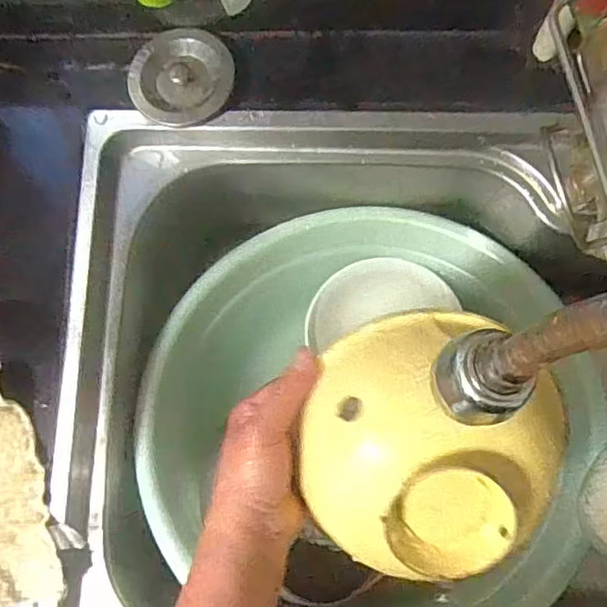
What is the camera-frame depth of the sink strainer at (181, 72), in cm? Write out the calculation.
Edge pixels: (127, 77), (235, 77)
Physical size across the view ≈ 8.5 cm
Apparent size = 235 − 127 = 108 px
Focal length ≈ 580 px
Distance from the camera = focal length × physical size ÷ apparent size = 580 × 8.5 ÷ 108 = 45.6 cm
